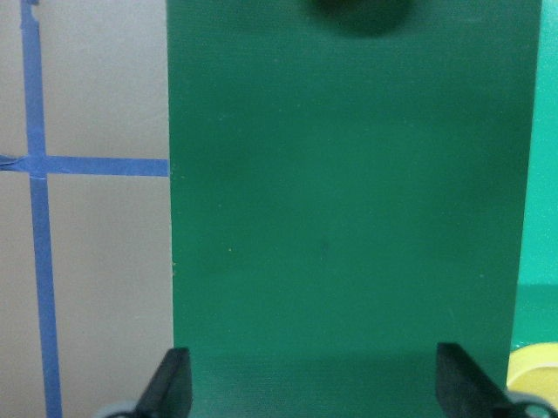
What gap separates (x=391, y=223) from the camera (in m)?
0.170

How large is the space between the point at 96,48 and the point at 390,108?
166 millimetres

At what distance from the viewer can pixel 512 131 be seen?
0.165 m

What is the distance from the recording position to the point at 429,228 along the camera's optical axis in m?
0.171

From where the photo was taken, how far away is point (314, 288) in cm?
17.4

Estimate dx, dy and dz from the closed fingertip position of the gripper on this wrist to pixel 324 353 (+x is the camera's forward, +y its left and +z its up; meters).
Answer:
(0.018, -0.008, -0.006)

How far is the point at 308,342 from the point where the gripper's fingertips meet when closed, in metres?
0.017

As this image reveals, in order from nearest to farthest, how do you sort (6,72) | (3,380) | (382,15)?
1. (382,15)
2. (6,72)
3. (3,380)

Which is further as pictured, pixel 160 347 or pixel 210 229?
pixel 160 347

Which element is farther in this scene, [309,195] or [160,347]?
[160,347]

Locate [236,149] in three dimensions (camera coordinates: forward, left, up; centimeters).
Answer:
(16.4, 1.8, 2.4)

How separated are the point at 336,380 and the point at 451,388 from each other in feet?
0.195

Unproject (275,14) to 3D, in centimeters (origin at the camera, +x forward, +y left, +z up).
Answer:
(15.8, 0.2, 7.6)

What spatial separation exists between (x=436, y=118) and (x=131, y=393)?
235 mm

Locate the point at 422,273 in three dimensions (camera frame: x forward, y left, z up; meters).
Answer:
(0.173, -0.061, -0.028)

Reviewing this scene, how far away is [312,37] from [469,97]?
0.068 m

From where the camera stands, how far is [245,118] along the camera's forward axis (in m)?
0.163

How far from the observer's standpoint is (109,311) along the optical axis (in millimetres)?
245

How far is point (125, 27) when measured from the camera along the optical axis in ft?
0.732

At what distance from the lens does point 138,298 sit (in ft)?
0.801

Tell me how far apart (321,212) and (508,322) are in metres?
0.096

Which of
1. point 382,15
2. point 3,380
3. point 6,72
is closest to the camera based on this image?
point 382,15

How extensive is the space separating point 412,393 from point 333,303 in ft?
0.183

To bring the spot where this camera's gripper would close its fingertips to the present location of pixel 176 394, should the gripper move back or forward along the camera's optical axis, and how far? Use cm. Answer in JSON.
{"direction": "back", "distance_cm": 3.3}

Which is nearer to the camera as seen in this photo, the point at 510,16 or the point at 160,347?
the point at 510,16

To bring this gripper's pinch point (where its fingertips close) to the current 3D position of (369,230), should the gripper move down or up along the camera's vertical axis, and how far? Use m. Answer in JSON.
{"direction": "up", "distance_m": 0.049}

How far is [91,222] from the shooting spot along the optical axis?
0.779 feet
